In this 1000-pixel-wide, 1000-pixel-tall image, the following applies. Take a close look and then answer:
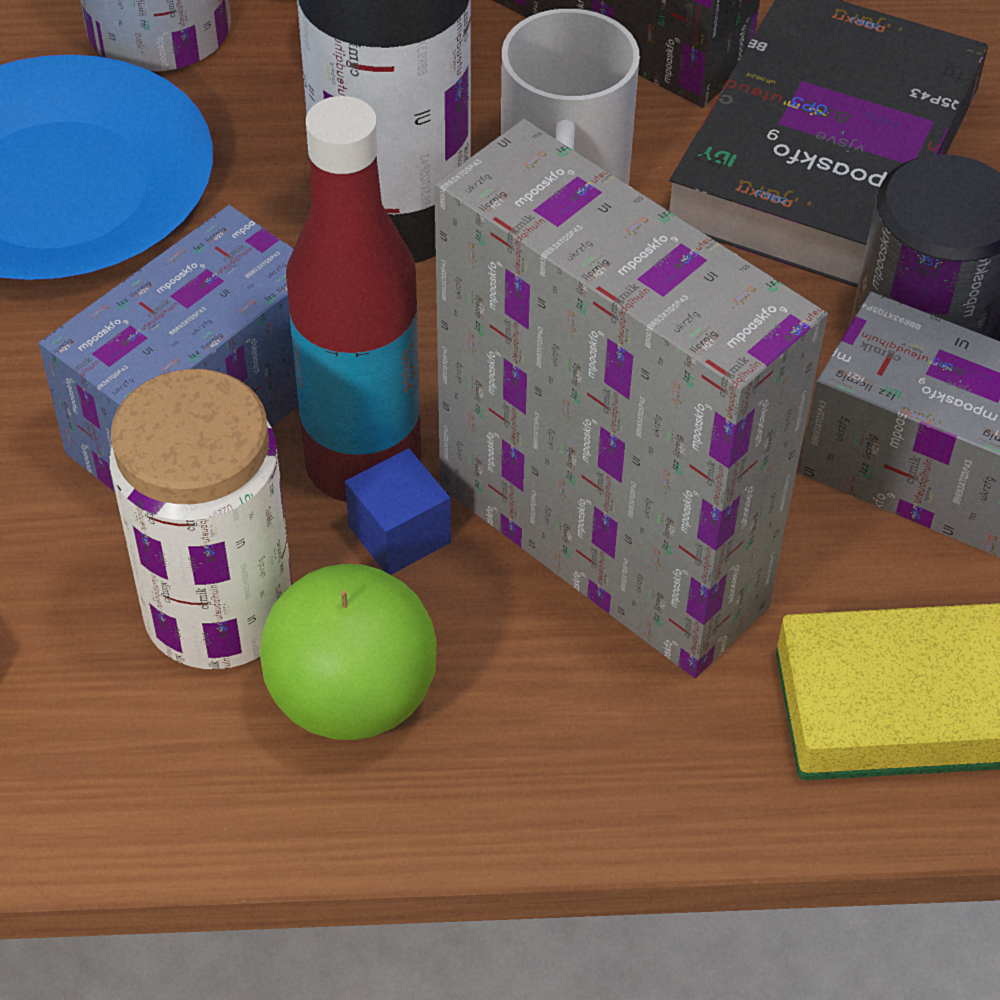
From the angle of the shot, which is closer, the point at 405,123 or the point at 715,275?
the point at 715,275

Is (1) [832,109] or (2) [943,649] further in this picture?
(1) [832,109]

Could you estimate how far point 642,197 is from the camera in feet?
2.934

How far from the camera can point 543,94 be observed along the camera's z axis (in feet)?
3.612

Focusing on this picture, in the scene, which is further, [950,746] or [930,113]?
[930,113]

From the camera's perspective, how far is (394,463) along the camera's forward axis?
103.0cm

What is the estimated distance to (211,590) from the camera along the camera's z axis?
3.091ft

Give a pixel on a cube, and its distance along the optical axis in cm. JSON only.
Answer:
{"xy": [398, 511], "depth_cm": 101.2}

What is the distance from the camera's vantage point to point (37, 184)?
46.90 inches

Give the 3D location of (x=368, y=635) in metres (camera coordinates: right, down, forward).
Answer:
(-0.058, 0.060, 0.927)

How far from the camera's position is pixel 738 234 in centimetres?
116.7

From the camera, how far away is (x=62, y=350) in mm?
1006

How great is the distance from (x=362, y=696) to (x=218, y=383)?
15.2cm

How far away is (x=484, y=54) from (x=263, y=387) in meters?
0.317

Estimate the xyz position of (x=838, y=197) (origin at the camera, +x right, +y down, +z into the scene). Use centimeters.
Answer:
(18.5, -16.6, 115.0)

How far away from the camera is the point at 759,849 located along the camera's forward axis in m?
0.945

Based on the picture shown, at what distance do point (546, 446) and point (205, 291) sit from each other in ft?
0.637

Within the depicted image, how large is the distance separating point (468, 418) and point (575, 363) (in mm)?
110

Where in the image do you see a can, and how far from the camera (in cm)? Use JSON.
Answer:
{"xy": [937, 241], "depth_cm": 102.4}
